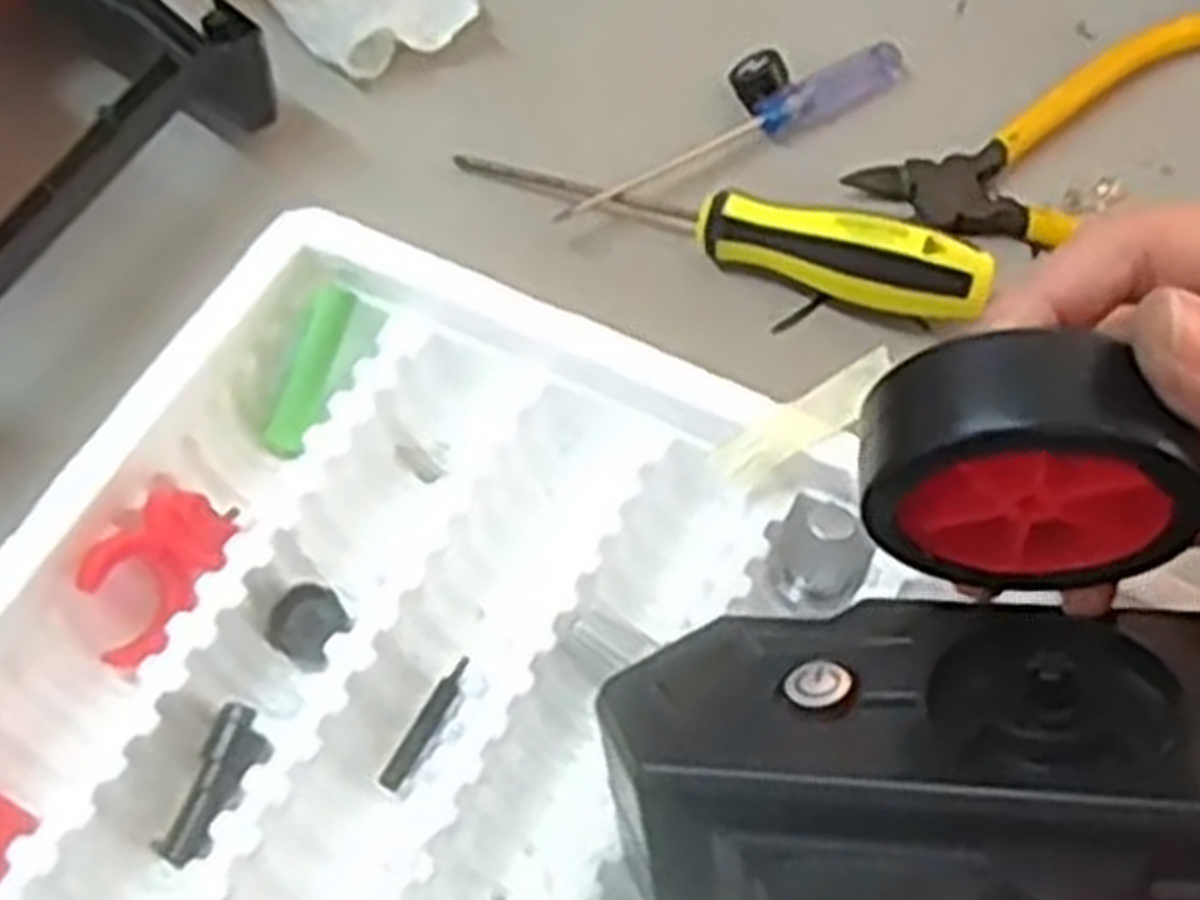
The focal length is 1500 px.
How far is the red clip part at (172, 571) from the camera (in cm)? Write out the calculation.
Edge pixels: (212, 505), (101, 659)
Physical size ≈ 4.3 cm
Size in the image = √((212 − 101)² + (659 − 505)²) = 190 px
Distance from the camera = focal length × physical size / size in the image = 1500 × 4.3 / 190 = 33.9 cm
